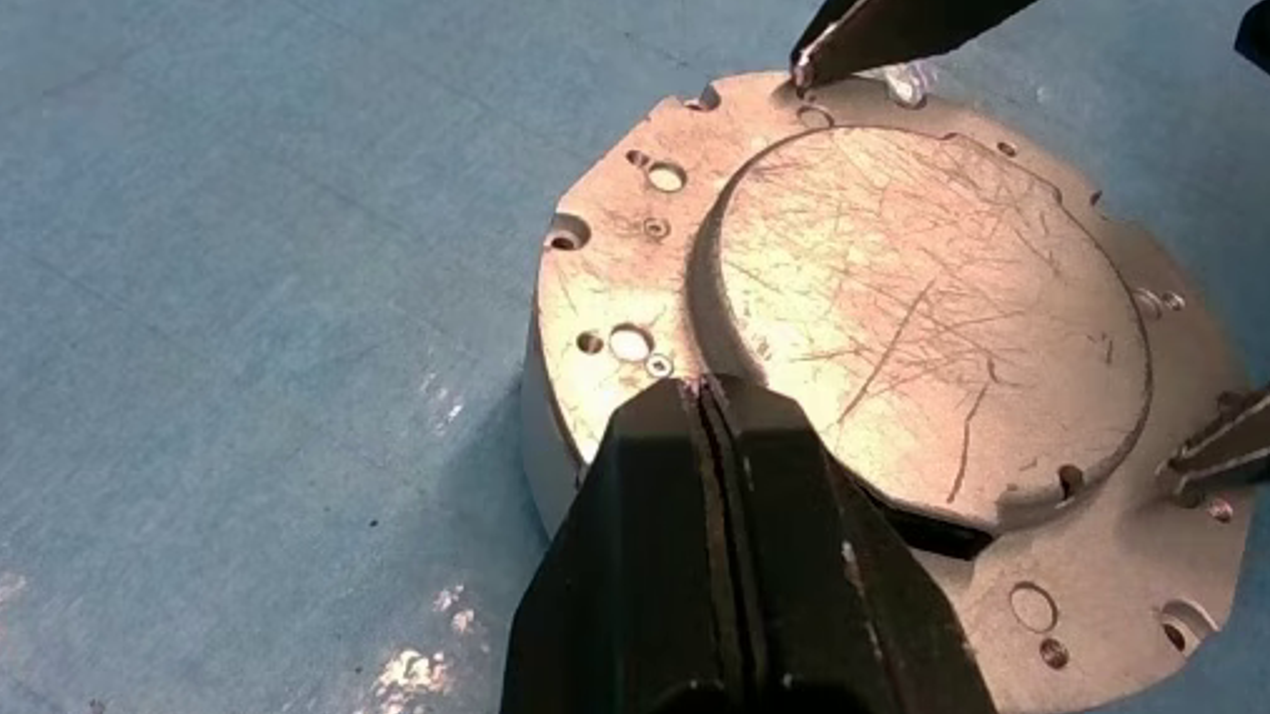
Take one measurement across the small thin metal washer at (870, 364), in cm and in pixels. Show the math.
Actual span ≈ 9.4 cm
Edge pixels: (552, 234), (1245, 518)
Span in the image = √((1245 - 552)² + (518 - 234)²) = 749 px
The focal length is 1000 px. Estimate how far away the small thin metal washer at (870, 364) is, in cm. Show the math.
Depth = focal length × actual span / span in the image = 1000 × 9.4 / 749 = 12.6 cm
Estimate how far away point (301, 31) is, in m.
0.190
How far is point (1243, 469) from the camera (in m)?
0.116
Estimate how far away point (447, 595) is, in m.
0.138
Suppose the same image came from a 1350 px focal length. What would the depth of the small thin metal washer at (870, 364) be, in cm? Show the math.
Depth = focal length × actual span / span in the image = 1350 × 9.4 / 749 = 16.9 cm
